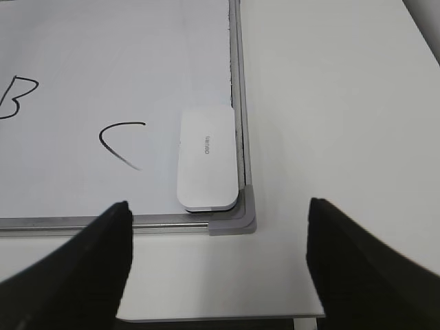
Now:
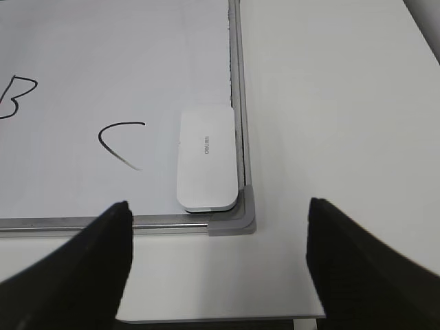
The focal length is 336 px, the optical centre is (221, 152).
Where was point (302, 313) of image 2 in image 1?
[302, 312]
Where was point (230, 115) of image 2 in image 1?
[231, 115]
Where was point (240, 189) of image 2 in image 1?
[240, 189]
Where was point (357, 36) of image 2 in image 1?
[357, 37]
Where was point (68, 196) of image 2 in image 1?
[69, 195]
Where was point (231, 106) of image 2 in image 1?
[231, 106]
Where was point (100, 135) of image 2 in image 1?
[100, 135]
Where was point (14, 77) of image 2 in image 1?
[15, 77]
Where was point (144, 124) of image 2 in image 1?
[144, 124]
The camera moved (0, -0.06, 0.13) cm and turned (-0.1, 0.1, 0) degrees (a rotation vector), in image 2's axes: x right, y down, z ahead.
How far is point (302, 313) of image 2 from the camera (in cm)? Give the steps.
Match in image 1: (302, 312)
Lens distortion: small
Without the rotation = (302, 312) rotated by (0.1, -0.1, 0) degrees = (301, 311)
Parallax in y = 311 - 313 = -2 px, too small to triangulate
Depth ≈ 29.3 cm
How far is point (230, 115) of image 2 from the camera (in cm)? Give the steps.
Match in image 1: (231, 115)
Lens distortion: small
Without the rotation = (231, 115) rotated by (0.1, -0.1, 0) degrees = (230, 114)
Parallax in y = 114 - 115 = -1 px, too small to triangulate
Depth ≈ 40.2 cm
